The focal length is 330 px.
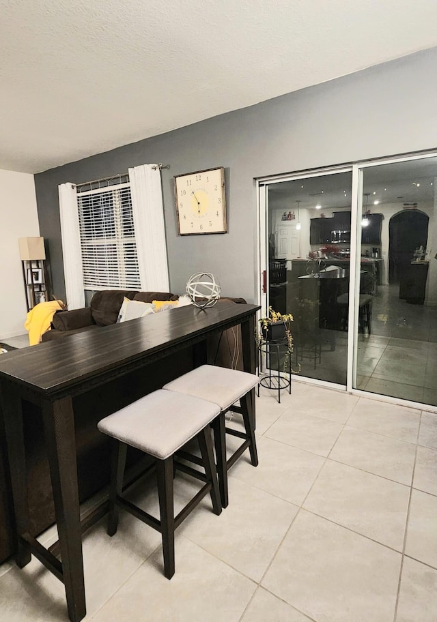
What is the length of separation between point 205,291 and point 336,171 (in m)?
1.74

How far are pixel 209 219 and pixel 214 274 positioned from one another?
0.58 meters

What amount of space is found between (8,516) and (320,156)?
10.3 ft

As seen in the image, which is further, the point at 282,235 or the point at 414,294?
the point at 282,235

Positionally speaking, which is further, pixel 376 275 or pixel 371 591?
pixel 376 275

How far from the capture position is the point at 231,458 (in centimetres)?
194

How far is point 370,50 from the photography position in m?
2.28

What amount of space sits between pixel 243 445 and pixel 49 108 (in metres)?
3.29

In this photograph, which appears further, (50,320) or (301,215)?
(50,320)

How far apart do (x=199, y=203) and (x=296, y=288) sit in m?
1.36

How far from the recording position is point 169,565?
1396 mm

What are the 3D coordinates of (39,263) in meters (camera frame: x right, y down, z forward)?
(-2.92, -0.78, 5.47)

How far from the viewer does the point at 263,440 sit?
2.39 meters

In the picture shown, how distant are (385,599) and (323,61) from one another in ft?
10.2

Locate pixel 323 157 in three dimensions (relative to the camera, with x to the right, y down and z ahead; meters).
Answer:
(0.88, -1.29, 2.80)

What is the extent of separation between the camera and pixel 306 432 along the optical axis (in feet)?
8.11

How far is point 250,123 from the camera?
3.12 meters

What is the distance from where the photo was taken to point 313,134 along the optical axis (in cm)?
282

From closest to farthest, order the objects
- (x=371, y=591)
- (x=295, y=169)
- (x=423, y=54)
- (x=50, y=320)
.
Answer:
(x=371, y=591)
(x=423, y=54)
(x=295, y=169)
(x=50, y=320)

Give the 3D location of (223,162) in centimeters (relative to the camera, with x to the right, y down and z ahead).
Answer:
(5, -149, 335)

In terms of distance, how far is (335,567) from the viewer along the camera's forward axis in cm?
144

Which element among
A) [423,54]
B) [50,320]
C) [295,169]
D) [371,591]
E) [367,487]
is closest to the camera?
[371,591]

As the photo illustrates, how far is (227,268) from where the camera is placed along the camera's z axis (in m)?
3.51
